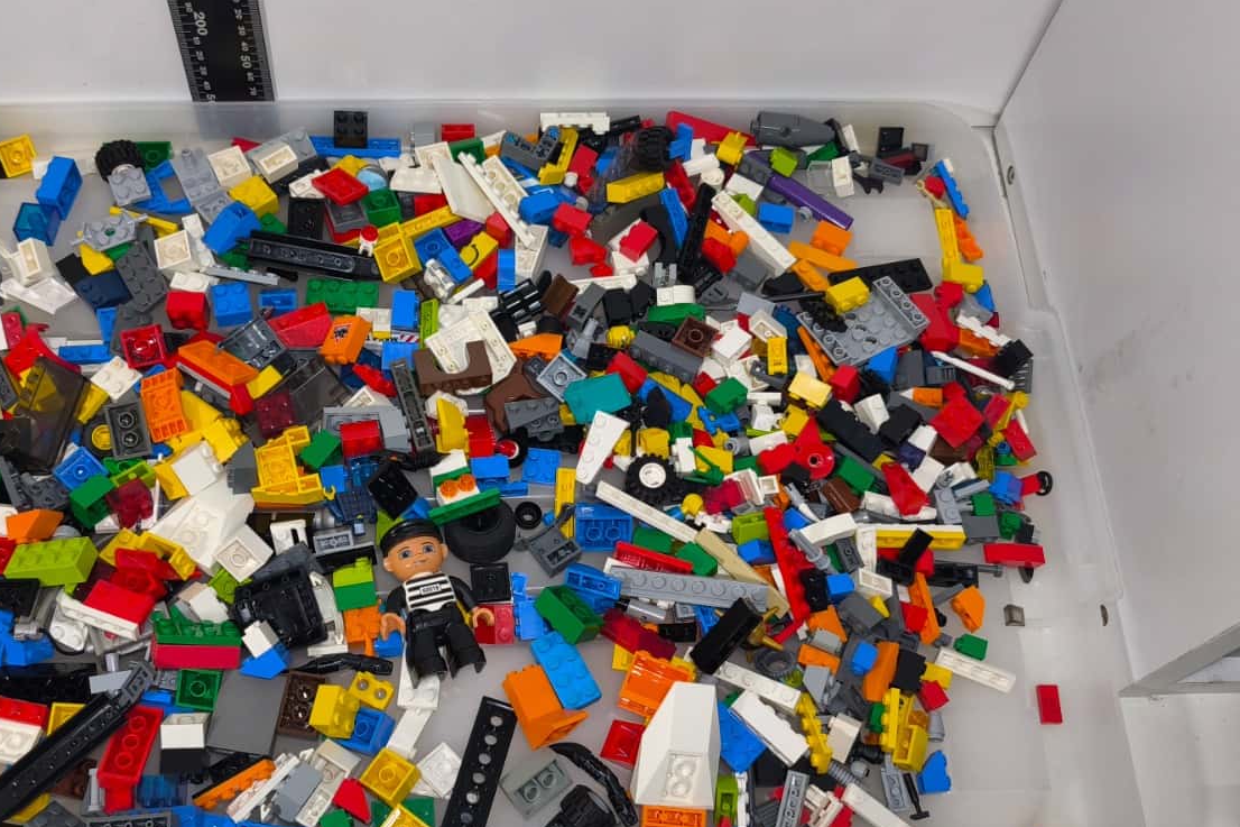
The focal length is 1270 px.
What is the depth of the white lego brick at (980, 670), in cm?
54.0
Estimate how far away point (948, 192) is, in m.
0.635
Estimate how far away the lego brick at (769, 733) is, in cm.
50.0
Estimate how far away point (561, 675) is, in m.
0.519
